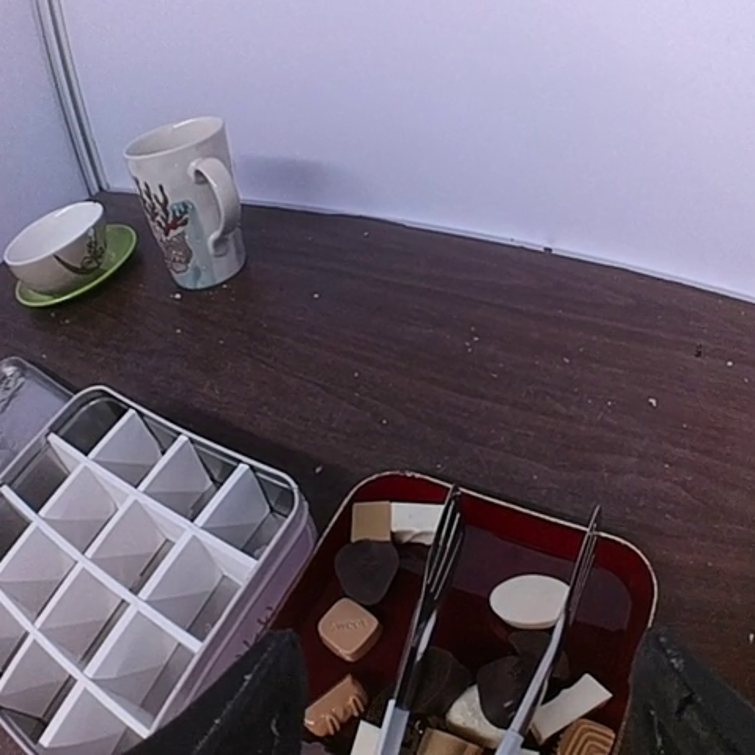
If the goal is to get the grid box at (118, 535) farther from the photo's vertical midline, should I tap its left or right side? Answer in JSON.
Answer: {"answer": "right"}
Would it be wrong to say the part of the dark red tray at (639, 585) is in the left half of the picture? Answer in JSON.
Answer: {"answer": "yes"}
